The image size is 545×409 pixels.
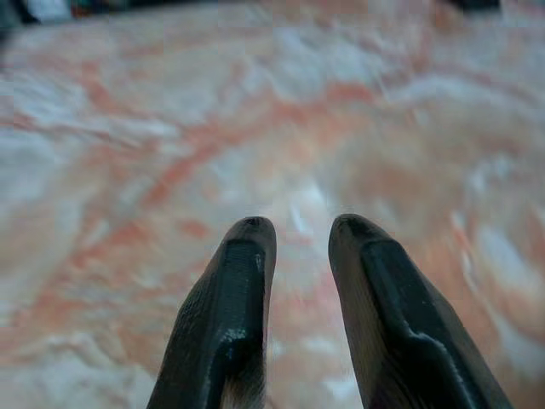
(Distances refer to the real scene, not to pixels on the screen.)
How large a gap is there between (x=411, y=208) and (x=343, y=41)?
0.327 meters

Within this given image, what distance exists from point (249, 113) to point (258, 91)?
0.048 metres

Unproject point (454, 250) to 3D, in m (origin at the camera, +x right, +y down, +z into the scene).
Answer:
(0.136, 0.035, 0.267)

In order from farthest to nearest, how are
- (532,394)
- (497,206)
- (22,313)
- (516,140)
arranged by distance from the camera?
1. (516,140)
2. (497,206)
3. (22,313)
4. (532,394)

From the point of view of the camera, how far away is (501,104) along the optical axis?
0.392 metres

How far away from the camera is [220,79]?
45.0 centimetres

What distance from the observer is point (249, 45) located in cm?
51.4

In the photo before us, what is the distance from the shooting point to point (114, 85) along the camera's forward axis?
45.4cm

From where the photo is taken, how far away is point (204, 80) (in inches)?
17.71

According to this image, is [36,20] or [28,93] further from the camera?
[36,20]

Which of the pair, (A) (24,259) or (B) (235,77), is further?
(B) (235,77)

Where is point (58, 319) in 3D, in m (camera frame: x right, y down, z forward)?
(-0.154, 0.079, 0.241)

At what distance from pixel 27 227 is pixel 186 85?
0.248 meters

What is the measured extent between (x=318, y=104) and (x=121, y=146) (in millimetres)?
223

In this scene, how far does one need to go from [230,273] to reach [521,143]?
1.263 ft

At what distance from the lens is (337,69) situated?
1.491 ft

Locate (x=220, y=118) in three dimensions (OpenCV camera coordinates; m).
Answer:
(-0.065, -0.100, 0.392)

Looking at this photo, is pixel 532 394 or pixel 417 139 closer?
pixel 532 394

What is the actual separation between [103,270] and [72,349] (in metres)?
0.060

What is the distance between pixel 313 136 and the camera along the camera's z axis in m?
0.362

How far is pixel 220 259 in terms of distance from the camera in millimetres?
71

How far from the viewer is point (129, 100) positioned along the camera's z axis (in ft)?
1.399

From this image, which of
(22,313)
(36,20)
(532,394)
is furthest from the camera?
(36,20)
